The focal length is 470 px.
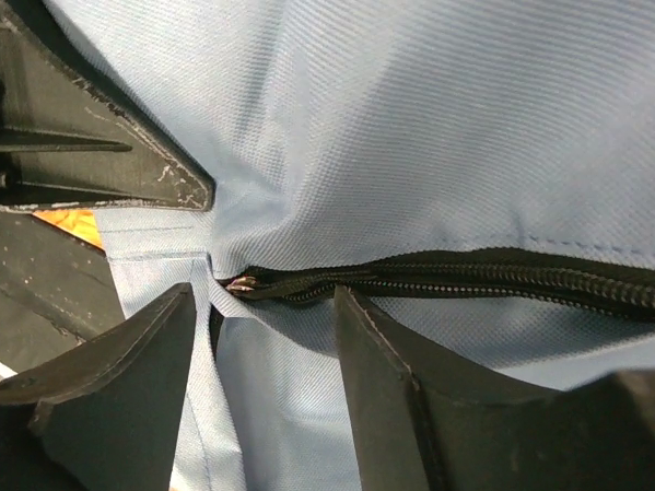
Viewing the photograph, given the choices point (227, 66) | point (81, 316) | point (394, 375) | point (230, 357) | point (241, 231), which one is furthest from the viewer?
point (81, 316)

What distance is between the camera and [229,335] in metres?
0.217

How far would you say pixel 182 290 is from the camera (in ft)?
0.447

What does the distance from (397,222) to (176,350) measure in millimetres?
74

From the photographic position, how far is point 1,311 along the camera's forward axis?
1.009ft

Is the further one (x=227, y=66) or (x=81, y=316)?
(x=81, y=316)

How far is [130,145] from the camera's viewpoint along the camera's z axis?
0.158 meters

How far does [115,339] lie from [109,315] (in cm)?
21.3

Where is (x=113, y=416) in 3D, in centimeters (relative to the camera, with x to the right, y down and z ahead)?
(-3.4, 2.7, 7.1)

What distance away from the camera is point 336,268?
16.3 centimetres

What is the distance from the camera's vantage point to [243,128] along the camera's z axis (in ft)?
0.453

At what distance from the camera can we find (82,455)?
0.198 ft

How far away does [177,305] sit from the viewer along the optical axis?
0.395 feet

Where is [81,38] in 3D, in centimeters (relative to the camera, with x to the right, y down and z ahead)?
(-7.6, -6.4, 13.6)

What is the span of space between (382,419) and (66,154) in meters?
0.138

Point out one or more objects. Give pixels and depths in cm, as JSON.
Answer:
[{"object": "closed black zipper", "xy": [489, 281], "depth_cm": 15.6}]

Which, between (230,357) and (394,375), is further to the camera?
(230,357)

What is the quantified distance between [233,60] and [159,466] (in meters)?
0.102
